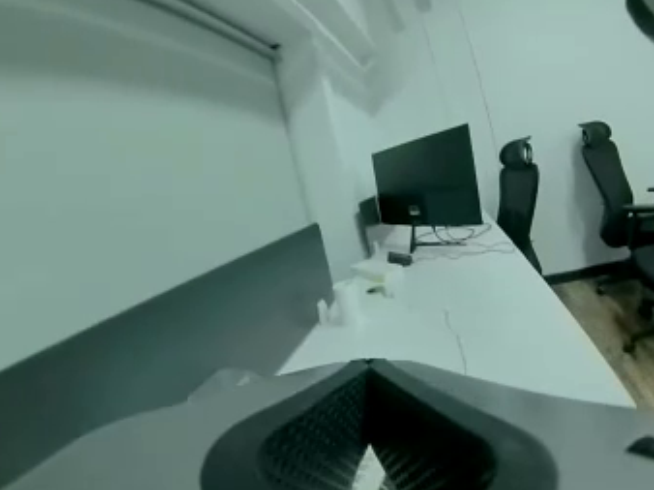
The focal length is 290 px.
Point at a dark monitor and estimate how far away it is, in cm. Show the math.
Pixel: (424, 177)
Endpoints: (419, 139), (432, 225)
Size in pixels = sqrt((432 - 419)^2 + (225 - 139)^2) = 87 px
Real size ≈ 35.0 cm
Distance = focal length * real size / size in pixels = 290 * 35.0 / 87 = 116.7 cm
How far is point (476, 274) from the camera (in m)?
0.835
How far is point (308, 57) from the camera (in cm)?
116.9
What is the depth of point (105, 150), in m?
0.490
